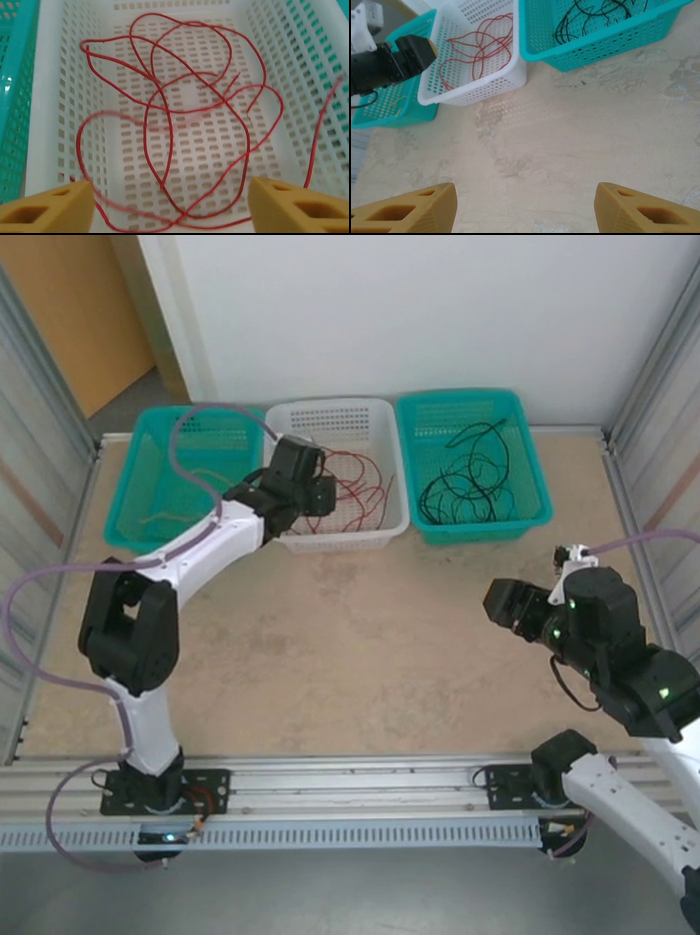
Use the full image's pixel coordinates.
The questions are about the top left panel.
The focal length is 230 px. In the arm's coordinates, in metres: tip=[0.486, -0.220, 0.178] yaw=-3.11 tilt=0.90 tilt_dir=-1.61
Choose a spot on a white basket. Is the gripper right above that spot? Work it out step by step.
White basket: at (71, 85)
Spot straight below the gripper: (155, 202)
Offset right in the picture ≈ -0.077 m
Offset up in the picture ≈ 0.088 m
Picture right, in the arm's axes = (cos(yaw), sin(yaw)) = (cos(-3.11), sin(-3.11)) = (-1.000, -0.032)
Picture up, in the arm's axes = (-sin(yaw), cos(yaw)) = (0.032, -1.000)
Move = offset right × picture right + offset up × picture up = -0.077 × (-1.000, -0.032) + 0.088 × (0.032, -1.000) = (0.080, -0.086) m
Goal = tip + move = (0.486, -0.220) + (0.080, -0.086) = (0.566, -0.306) m
Length of the move = √(0.080² + (-0.086)²) = 0.117 m
Lined up (within 0.02 m)? 0.117 ≥ 0.02, so no
